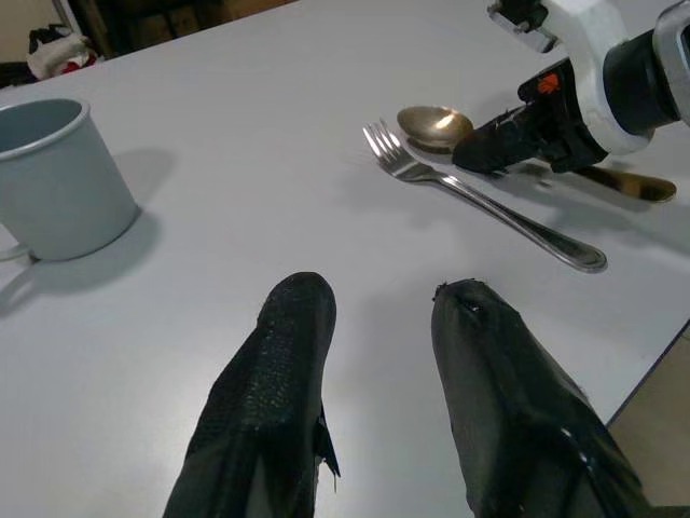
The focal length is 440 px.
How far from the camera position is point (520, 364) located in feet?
0.214

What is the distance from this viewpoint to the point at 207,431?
6.0 cm

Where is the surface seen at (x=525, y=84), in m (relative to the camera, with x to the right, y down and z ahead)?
(0.099, -0.097, 0.249)

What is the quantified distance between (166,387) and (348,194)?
0.163 metres

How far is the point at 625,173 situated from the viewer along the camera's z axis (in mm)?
282

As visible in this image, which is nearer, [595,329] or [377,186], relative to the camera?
[595,329]

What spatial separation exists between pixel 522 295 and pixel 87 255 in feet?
0.875

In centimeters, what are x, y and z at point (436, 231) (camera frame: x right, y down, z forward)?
(5.1, -1.5, 26.4)

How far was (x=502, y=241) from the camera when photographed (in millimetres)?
252

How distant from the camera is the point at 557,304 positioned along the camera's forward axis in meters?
0.219

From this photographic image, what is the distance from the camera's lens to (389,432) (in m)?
0.176

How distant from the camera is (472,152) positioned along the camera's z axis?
0.972 feet

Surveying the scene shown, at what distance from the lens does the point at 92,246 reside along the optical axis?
28.5 centimetres

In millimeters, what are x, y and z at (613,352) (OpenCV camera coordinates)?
(118, 43, 198)

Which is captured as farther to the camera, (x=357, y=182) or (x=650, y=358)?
(x=357, y=182)

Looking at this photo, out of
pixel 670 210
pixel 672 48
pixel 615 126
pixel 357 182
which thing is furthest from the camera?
pixel 357 182

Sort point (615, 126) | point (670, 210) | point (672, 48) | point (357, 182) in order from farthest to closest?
point (357, 182) > point (670, 210) > point (615, 126) > point (672, 48)

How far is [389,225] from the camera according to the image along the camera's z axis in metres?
0.273

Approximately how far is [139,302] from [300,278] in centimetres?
19.5

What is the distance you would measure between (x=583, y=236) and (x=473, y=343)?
0.206 meters

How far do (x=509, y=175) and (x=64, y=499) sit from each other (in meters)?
0.293

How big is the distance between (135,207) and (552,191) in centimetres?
28.6

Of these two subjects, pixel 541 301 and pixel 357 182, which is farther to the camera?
pixel 357 182
